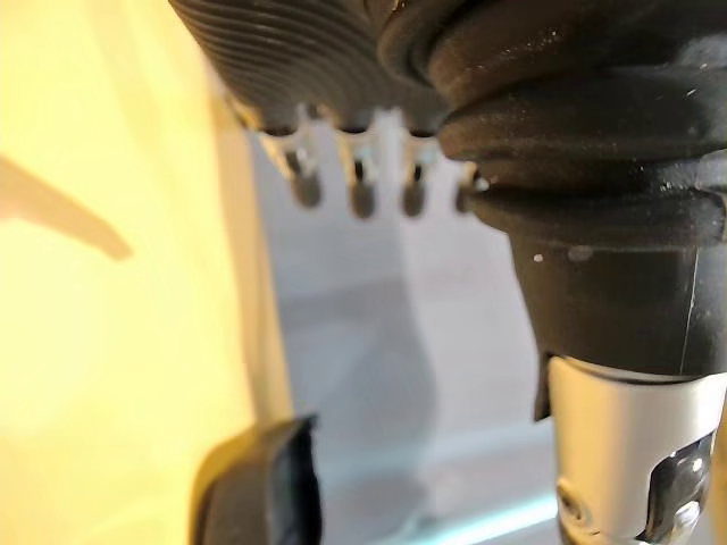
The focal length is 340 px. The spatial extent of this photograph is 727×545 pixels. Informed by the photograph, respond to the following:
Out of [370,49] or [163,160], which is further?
[163,160]

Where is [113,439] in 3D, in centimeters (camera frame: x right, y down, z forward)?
(-10.0, 6.0, 13.2)

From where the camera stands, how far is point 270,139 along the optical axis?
112mm

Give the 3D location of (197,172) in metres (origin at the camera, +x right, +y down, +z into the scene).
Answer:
(-0.147, -0.092, 0.286)

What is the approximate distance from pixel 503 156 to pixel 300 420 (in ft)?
0.97

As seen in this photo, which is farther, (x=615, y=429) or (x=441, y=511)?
(x=441, y=511)

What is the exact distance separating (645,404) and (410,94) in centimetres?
9.6

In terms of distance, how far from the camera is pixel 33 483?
0.09 m

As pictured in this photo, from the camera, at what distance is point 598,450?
0.09 metres

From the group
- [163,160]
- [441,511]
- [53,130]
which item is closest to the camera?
[53,130]

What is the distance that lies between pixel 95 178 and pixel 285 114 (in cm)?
10.4

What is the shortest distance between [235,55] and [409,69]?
0.04 meters

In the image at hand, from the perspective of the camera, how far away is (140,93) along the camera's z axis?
203 mm

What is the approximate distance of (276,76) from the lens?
0.281 feet

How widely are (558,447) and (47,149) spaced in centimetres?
19.5

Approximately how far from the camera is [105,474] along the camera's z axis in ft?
0.41

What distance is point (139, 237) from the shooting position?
17.6 cm

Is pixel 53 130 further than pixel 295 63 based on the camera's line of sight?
Yes

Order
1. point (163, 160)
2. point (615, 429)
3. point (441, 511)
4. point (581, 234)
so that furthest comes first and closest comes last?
point (441, 511) > point (163, 160) > point (615, 429) > point (581, 234)

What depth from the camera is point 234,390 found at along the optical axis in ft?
0.95

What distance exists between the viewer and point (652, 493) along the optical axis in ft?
0.29

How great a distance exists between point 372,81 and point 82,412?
0.465 ft

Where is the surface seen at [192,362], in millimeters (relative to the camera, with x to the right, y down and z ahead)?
(-114, 50, 216)
